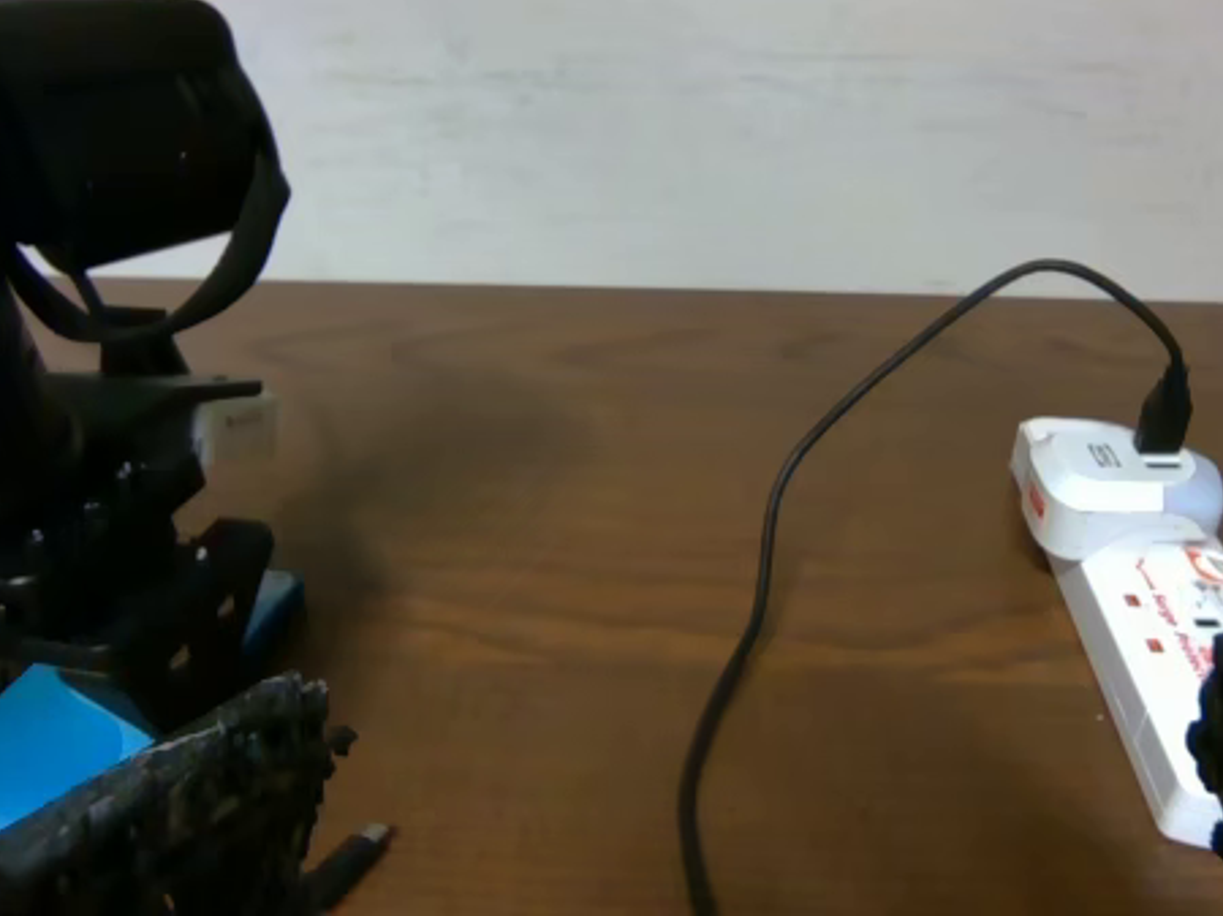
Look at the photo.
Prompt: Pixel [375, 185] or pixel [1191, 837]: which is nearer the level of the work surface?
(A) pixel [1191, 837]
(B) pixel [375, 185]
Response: (A)

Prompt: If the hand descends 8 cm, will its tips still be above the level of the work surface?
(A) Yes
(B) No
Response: (A)

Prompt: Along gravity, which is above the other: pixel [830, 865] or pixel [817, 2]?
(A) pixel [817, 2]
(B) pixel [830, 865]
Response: (A)

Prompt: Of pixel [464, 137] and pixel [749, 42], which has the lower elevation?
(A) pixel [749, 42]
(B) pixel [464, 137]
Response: (B)

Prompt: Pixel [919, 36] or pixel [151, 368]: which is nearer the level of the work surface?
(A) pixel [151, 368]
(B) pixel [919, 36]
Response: (A)

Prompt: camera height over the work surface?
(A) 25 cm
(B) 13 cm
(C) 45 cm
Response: (A)

